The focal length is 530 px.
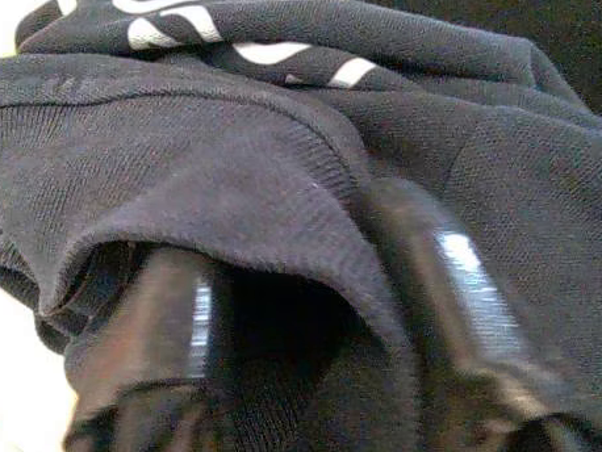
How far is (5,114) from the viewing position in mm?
122

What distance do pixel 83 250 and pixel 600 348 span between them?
0.314ft

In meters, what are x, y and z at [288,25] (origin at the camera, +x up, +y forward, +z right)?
(0.048, 0.130, -0.003)

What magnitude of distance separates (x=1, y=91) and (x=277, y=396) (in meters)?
0.097

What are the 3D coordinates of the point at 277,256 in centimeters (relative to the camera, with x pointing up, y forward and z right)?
(-0.4, 6.7, -0.3)

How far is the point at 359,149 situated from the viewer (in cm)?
10.8

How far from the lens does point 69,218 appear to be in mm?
104

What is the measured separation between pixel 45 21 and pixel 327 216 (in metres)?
0.119

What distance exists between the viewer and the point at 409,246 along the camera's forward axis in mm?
71

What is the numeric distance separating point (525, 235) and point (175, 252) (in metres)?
0.073

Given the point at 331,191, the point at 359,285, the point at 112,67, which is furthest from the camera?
the point at 112,67

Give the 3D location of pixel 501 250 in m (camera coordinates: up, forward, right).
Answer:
(-0.005, 0.107, 0.039)

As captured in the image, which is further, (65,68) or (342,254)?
(65,68)

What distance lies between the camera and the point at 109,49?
0.125 meters

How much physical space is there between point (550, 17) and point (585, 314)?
0.762ft

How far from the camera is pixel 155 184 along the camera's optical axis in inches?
3.56

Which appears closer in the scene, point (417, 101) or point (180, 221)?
point (180, 221)

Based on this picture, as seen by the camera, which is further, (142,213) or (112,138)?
(112,138)

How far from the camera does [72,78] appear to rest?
11.8cm

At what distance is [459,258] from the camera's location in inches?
2.67

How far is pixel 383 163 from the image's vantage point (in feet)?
0.391

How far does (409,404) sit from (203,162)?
0.049 m

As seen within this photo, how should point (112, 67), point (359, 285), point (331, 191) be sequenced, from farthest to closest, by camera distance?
point (112, 67) → point (331, 191) → point (359, 285)
